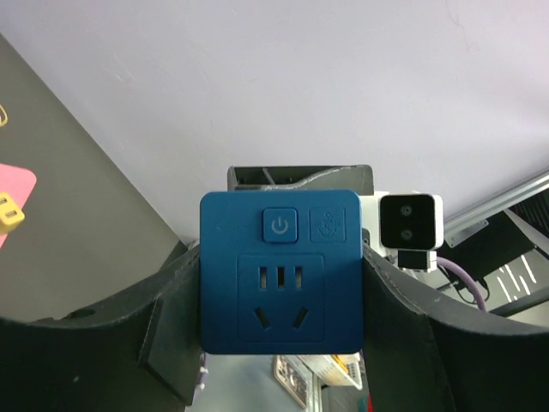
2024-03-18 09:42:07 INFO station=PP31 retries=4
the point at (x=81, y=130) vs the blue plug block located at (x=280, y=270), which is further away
The point at (x=81, y=130)
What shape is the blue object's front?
Square with rounded corners
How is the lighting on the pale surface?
It is fairly even and soft, without harsh shadows.
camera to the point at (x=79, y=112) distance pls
730 mm
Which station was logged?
PP31
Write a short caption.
A gripper holds a blue power socket block in front of a pale surface.
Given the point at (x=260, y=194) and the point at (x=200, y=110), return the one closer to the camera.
The point at (x=260, y=194)
